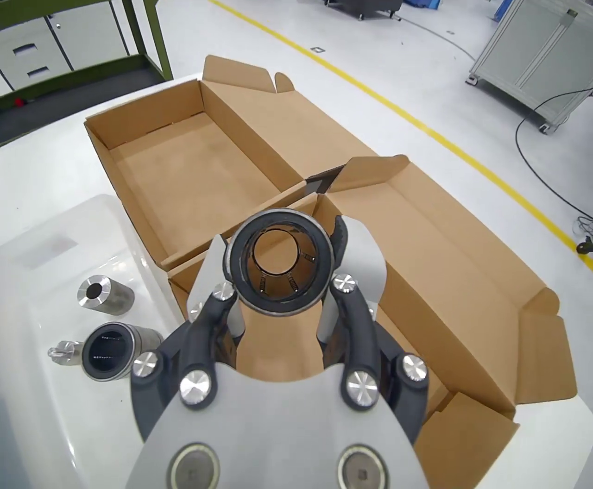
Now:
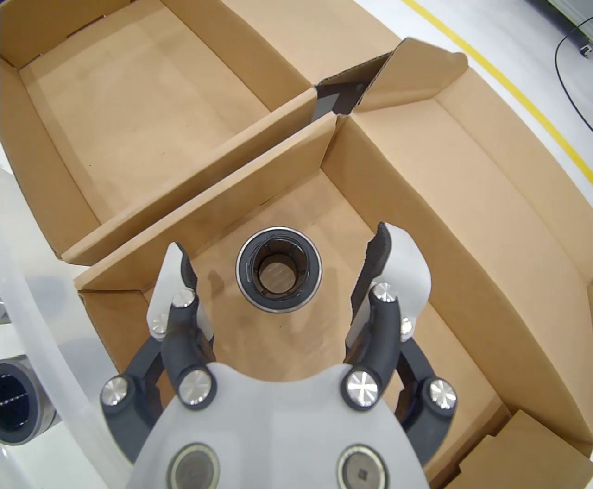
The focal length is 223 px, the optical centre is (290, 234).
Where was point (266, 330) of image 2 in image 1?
[272, 327]
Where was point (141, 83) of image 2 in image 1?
[198, 169]
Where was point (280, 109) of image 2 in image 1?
[285, 191]
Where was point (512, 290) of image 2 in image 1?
[426, 293]
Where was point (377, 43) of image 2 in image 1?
[348, 148]
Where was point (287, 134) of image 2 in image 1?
[290, 204]
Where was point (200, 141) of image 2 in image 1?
[235, 206]
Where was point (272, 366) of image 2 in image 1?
[275, 352]
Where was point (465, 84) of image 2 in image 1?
[407, 174]
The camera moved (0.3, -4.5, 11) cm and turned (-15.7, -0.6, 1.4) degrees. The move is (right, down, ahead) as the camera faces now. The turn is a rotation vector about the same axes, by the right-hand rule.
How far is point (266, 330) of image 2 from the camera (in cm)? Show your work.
In image 1: (272, 327)
Lens distortion: small
Corrected for the turn = (272, 327) rotated by (15.7, 0.6, -1.4) degrees = (277, 261)
Shift in y = 261 − 330 = -69 px
Pixels from centre = 261 − 234 = 27 px
Depth = (focal length × move down − pixels from centre × move ahead) / shift = (223 × (-4.5) − 27 × 11) / (-69) = (-1003.5 − 297) / (-69) = -1300.5 / (-69) = 18.8 cm
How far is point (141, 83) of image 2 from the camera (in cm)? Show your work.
In image 1: (198, 169)
Lens distortion: too large to triangulate
Depth by eye ≈ 23.5 cm
